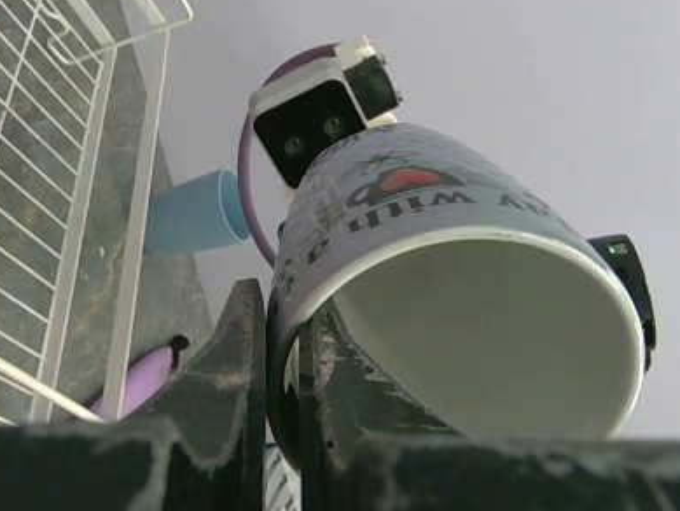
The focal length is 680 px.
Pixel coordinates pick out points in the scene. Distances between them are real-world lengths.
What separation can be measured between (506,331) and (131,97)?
66.6 centimetres

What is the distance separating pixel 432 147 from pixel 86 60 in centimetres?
60.8

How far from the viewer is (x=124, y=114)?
28.36 inches

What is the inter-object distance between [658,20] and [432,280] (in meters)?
0.660

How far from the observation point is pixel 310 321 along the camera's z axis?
11.9 cm

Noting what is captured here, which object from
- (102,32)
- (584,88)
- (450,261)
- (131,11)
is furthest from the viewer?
(131,11)

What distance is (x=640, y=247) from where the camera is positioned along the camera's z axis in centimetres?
76.3

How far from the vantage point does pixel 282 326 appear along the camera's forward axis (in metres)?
0.120

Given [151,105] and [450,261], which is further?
[151,105]

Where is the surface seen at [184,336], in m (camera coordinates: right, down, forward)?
(-0.167, 0.086, 0.731)

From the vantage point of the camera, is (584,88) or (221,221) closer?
(221,221)

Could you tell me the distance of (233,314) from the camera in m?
0.120

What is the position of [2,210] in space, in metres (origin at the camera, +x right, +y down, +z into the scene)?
(-0.257, -0.034, 0.501)

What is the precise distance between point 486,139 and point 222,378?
0.714 metres

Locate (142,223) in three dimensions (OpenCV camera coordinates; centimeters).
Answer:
(-14.5, -2.4, 49.3)

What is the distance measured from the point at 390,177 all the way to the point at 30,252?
18.35 inches

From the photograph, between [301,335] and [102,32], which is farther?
[102,32]

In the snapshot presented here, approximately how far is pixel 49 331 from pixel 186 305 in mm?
288

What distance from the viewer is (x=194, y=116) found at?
0.824 meters

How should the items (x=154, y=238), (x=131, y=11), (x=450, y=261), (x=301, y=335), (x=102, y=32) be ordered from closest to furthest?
(x=301, y=335), (x=450, y=261), (x=102, y=32), (x=154, y=238), (x=131, y=11)

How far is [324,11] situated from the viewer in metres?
0.769

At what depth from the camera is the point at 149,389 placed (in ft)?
2.042

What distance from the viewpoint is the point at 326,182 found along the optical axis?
15.7 cm
